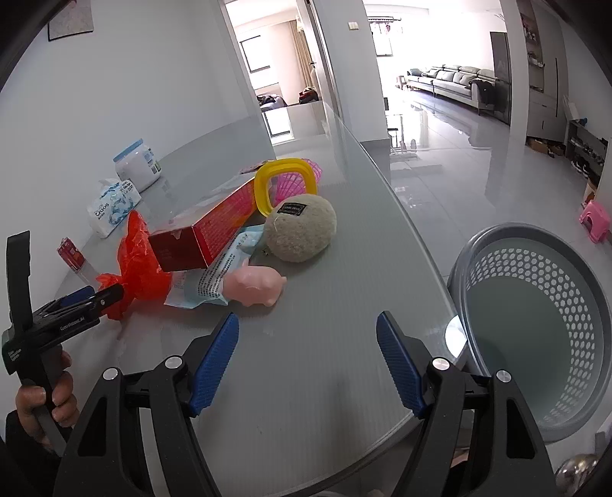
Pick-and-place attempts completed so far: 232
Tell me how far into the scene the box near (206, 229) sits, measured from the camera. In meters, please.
About 0.17 m from the camera.

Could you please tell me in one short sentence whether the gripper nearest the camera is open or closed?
The gripper is open.

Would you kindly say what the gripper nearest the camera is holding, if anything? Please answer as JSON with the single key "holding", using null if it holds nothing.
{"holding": null}

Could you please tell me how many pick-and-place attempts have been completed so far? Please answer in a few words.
232 attempts

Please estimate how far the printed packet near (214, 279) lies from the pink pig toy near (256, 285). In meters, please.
Around 0.04 m, point to point.

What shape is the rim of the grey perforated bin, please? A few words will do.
Round

